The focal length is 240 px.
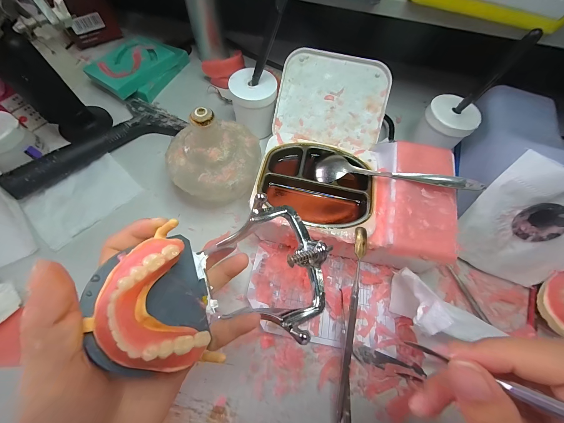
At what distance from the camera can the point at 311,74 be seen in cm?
27.5

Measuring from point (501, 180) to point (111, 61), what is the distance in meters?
0.470

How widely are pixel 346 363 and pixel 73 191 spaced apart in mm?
332

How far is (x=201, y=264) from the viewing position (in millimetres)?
166

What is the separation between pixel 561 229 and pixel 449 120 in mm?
141

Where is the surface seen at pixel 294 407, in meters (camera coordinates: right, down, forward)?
(0.010, 0.163, 0.198)

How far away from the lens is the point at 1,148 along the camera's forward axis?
24.7 centimetres

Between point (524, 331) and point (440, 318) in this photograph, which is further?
point (524, 331)

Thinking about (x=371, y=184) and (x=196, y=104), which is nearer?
(x=371, y=184)

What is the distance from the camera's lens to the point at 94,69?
31.0cm

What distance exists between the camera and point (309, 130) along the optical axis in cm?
28.4

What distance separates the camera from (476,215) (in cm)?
22.7

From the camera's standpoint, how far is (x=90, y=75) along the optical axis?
308 millimetres

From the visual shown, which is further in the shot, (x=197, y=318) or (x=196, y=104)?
(x=196, y=104)

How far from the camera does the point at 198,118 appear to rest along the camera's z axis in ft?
0.629

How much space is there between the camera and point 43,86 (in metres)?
0.250

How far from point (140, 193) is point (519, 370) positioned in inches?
12.82

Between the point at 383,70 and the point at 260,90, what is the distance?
0.140 m

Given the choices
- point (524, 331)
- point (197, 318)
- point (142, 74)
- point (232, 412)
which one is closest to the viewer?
point (197, 318)

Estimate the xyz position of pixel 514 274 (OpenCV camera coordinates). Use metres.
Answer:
(0.239, 0.065, 0.244)

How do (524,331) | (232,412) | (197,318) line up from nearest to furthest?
(197,318)
(232,412)
(524,331)

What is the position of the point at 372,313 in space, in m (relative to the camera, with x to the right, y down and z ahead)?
(0.088, 0.100, 0.233)

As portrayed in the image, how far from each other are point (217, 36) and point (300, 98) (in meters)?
0.191
